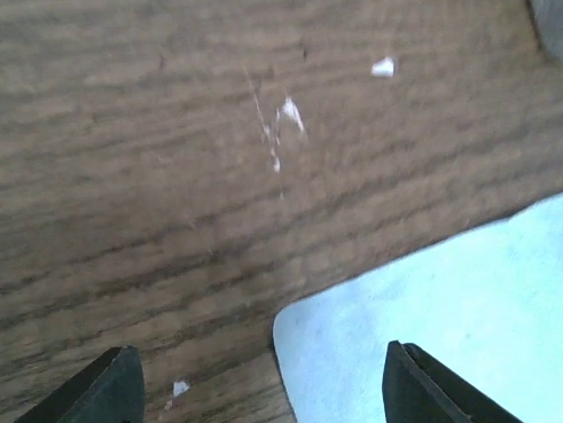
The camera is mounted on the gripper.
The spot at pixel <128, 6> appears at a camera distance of 0.130 meters.
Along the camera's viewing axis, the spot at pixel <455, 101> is 0.155 meters out.
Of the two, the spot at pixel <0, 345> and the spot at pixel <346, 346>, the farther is the spot at pixel <346, 346>.
